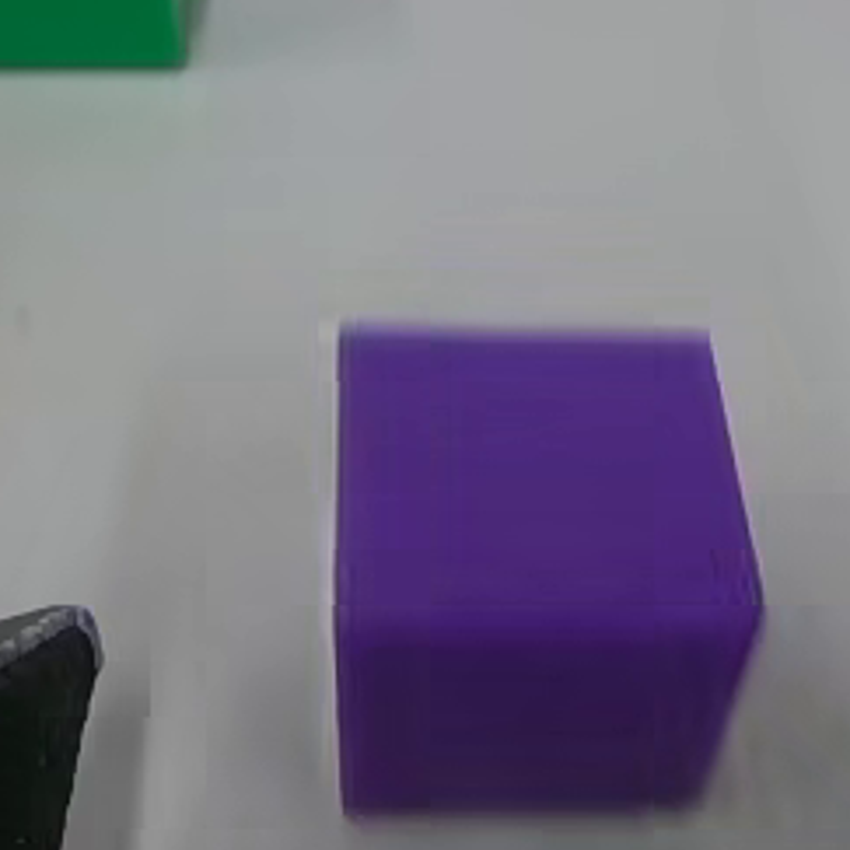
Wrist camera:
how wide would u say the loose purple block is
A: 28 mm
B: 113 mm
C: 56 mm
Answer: A
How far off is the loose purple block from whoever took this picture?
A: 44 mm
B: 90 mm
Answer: B
